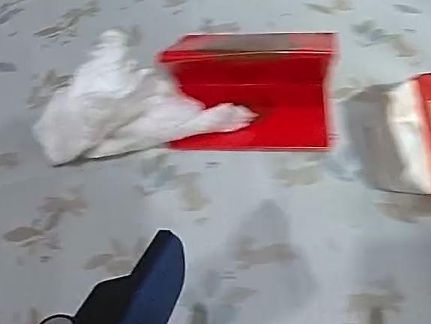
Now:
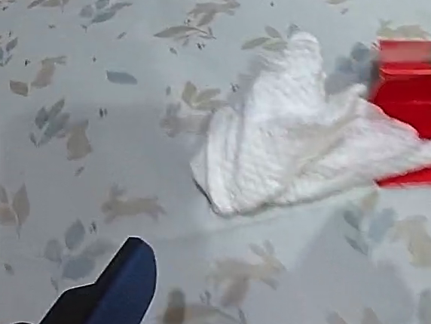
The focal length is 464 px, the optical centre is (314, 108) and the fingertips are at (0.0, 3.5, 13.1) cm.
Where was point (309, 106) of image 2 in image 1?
[111, 84]
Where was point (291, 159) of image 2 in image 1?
[98, 124]
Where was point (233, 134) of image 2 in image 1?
[60, 106]
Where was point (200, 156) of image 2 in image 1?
[39, 123]
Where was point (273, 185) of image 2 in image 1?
[85, 142]
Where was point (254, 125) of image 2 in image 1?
[72, 99]
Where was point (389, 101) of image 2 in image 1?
[191, 83]
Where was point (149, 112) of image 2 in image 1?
[21, 93]
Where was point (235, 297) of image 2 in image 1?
[54, 223]
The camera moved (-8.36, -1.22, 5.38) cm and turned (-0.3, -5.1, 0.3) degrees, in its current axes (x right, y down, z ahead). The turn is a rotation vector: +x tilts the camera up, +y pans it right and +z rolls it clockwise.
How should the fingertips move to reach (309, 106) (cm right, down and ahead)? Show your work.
Match in image 1: (111, 84)
Lens distortion: too large to triangulate
Depth ≈ 17.9 cm
Right of the camera = (x − centre x) × depth / focal length = (309 − 314) × 17.9 / 464 = -0.2 cm
Down from the camera = (y − centre y) × depth / focal length = (106 − 108) × 17.9 / 464 = -0.1 cm
Offset = (right, down, depth) − fingertips = (-0.2, -0.1, 17.9) − (0.0, 3.5, 13.1) = (-0.2, -3.6, 4.8) cm
Between the fingers? no
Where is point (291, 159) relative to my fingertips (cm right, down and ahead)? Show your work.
Match in image 1: (98, 124)
Lens distortion: too large to triangulate
Depth ≈ 17.7 cm
Right of the camera = (x − centre x) × depth / focal length = (291 − 314) × 17.7 / 464 = -0.9 cm
Down from the camera = (y − centre y) × depth / focal length = (159 − 108) × 17.7 / 464 = 1.9 cm
Offset = (right, down, depth) − fingertips = (-0.9, 1.9, 17.7) − (0.0, 3.5, 13.1) = (-0.9, -1.6, 4.6) cm
Between the fingers? no
